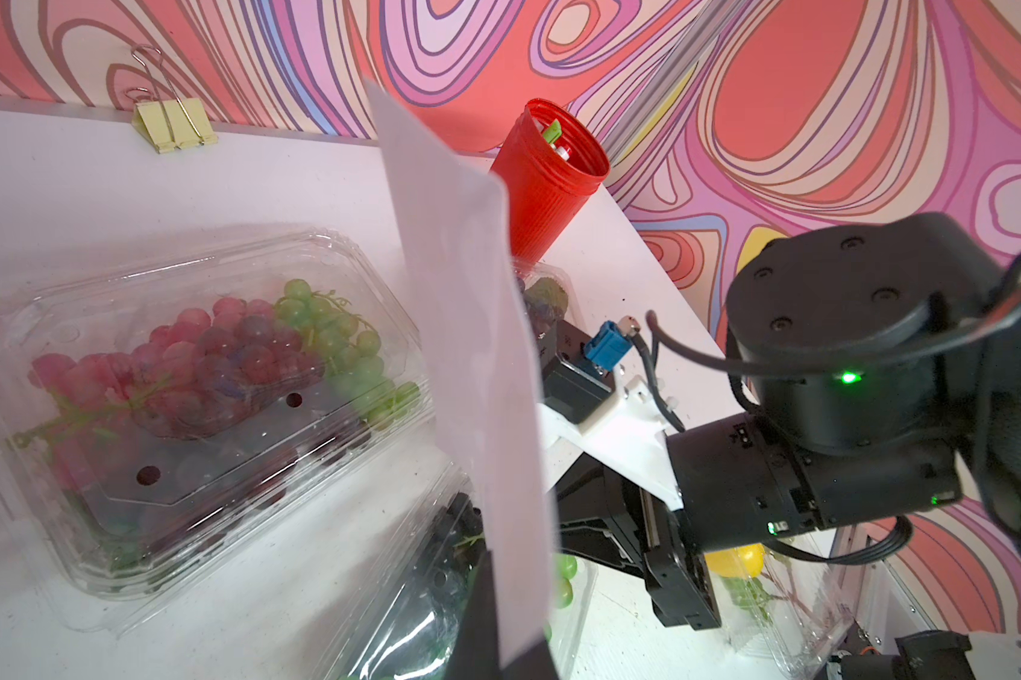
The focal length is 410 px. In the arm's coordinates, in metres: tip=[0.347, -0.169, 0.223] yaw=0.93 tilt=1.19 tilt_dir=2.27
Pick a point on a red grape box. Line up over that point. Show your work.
Red grape box: at (191, 399)
Where the gripper would land: (315, 639)
Error right in the image ≈ -0.102 m
Error up in the image ≈ 0.096 m
Image right, in the arm's axes = (cos(yaw), sin(yaw)) = (cos(0.93), sin(0.93)) = (0.598, 0.802)
Image up, in the arm's axes = (-sin(yaw), cos(yaw)) = (-0.802, 0.598)
Move = error right · image right + error up · image up = -0.102 · (0.598, 0.802) + 0.096 · (-0.802, 0.598) = (-0.138, -0.024) m
Goal = tip + move = (0.347, -0.169) + (-0.138, -0.024) = (0.209, -0.193) m
Length of the move = √((-0.138)² + (-0.024)²) = 0.140 m
Lined up before moving (within 0.02 m)? 0.140 ≥ 0.02, so no
